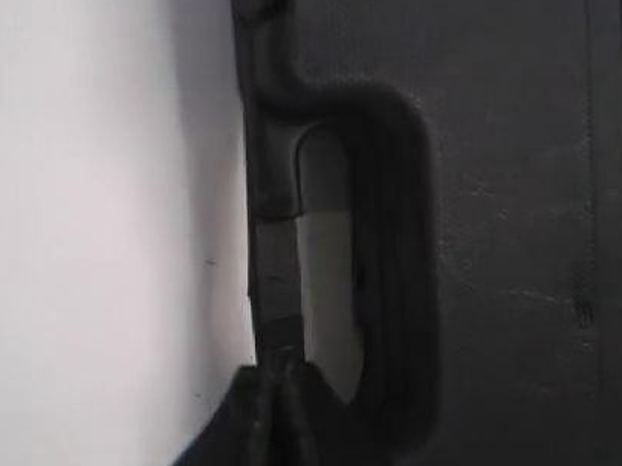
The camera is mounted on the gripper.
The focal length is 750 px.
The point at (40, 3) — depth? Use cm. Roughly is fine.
25 cm
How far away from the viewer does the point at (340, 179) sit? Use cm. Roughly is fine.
27 cm
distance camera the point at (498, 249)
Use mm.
229 mm
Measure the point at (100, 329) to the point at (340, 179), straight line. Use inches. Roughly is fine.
4 in
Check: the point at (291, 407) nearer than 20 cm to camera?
Yes
